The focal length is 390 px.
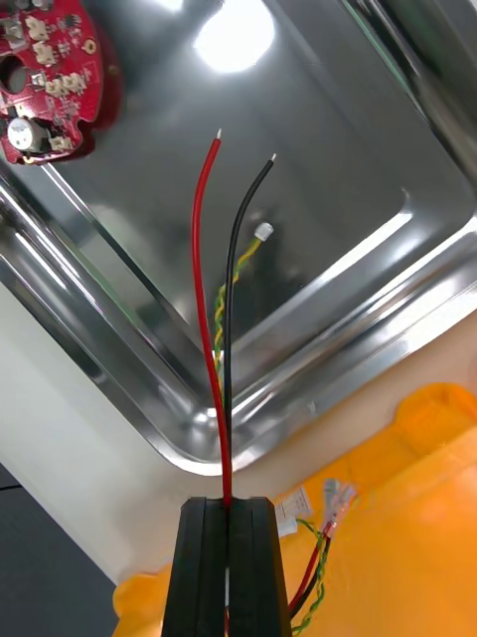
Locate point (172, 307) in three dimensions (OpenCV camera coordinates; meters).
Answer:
(-0.035, -0.007, 0.240)

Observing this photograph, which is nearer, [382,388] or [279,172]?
[279,172]

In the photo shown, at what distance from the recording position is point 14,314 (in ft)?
0.810

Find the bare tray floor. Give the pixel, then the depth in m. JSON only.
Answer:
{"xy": [327, 149], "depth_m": 0.213}

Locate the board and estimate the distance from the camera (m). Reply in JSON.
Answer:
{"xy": [45, 74], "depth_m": 0.204}

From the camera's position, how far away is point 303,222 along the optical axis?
22.3 cm

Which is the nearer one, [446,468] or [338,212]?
[446,468]

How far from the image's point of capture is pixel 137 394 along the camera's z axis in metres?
0.228

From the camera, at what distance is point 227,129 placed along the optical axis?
0.215 metres

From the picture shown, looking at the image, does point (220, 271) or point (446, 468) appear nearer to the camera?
point (446, 468)

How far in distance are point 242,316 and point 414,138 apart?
0.135 m

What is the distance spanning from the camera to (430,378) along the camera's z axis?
0.784 feet

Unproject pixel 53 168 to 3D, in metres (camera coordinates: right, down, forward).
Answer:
(-0.103, -0.087, 0.227)

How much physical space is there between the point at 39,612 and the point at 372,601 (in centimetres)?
83.2

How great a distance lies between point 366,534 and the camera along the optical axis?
264 mm

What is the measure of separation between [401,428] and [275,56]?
22.0 centimetres

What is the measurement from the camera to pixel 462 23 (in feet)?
0.558

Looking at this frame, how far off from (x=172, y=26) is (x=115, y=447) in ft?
0.832

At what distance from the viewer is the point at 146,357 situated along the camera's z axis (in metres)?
0.244
